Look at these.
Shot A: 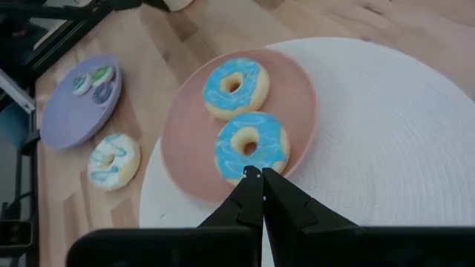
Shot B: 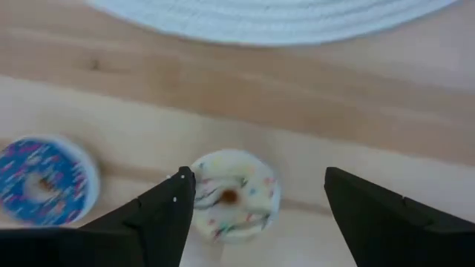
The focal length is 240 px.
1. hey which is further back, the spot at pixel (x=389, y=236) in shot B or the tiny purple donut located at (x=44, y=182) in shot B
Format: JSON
{"value": "tiny purple donut located at (x=44, y=182) in shot B"}
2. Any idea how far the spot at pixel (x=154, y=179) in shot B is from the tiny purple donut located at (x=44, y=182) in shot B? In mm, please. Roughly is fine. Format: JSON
{"value_mm": 50}
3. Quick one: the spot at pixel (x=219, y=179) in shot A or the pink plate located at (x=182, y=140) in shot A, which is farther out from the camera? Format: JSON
{"value": "pink plate located at (x=182, y=140) in shot A"}
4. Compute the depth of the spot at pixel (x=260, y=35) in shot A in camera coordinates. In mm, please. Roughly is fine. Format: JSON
{"value_mm": 347}
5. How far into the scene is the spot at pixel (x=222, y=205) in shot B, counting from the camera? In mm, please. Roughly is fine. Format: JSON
{"value_mm": 116}
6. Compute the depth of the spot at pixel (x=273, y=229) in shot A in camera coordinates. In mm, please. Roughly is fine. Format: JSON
{"value_mm": 83}
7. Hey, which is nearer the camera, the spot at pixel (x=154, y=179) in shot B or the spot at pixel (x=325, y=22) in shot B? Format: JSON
{"value": "spot at pixel (x=325, y=22) in shot B"}
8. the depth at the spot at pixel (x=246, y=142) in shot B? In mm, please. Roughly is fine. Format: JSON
{"value_mm": 123}
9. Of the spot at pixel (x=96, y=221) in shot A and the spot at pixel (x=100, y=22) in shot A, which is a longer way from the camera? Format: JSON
{"value": "spot at pixel (x=100, y=22) in shot A"}
